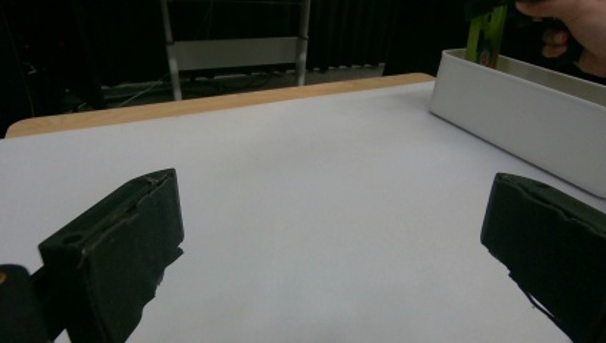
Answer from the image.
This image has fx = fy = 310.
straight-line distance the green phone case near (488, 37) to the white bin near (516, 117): 4.9 in
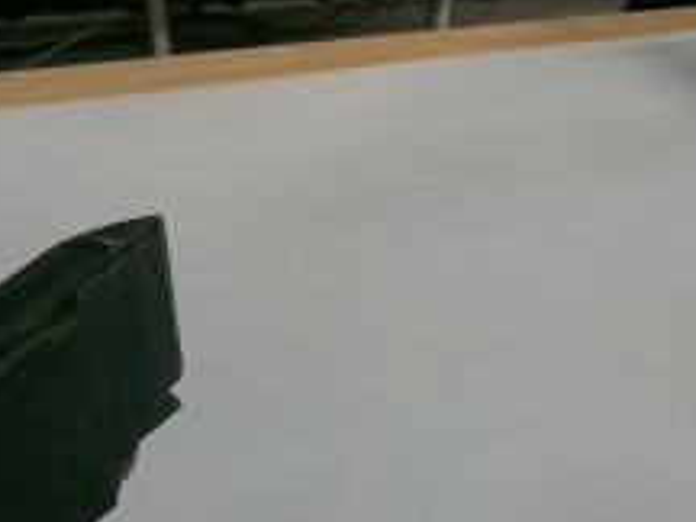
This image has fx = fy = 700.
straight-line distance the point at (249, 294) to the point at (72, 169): 5.2 in
